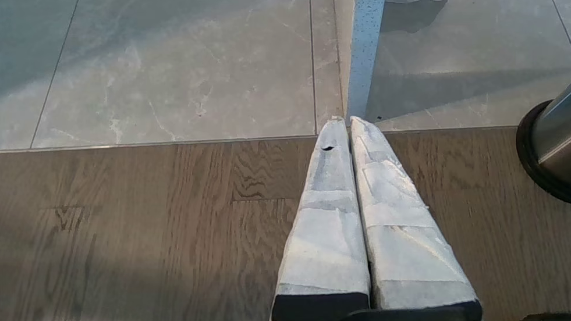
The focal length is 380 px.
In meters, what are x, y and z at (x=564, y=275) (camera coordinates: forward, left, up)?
(0.636, -0.496, -0.206)

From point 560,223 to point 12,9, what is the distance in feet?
4.565

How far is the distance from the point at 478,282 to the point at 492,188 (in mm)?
187

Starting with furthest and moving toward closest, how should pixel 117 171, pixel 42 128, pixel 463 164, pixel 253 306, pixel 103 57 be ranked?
1. pixel 103 57
2. pixel 42 128
3. pixel 117 171
4. pixel 463 164
5. pixel 253 306

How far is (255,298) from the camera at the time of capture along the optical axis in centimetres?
66.7

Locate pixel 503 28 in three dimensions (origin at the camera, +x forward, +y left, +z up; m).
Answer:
(0.866, -0.529, 0.320)

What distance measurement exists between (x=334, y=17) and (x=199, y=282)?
694 mm

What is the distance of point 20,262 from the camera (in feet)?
2.428

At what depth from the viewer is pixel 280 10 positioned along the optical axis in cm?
96.7

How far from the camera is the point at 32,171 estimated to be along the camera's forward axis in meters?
0.817

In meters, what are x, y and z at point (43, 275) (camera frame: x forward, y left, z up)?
(0.723, 0.440, -0.210)

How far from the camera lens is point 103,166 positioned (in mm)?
804

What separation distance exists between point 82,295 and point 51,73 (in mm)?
538

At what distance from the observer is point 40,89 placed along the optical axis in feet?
2.975

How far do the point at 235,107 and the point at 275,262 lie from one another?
0.353m

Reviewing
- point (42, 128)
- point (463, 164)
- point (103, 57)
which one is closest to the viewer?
point (463, 164)

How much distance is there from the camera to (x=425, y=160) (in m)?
0.750

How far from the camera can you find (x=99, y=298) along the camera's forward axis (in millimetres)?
695

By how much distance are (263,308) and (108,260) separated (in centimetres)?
30.4

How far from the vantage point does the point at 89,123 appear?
2.803 ft

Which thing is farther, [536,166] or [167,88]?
[167,88]
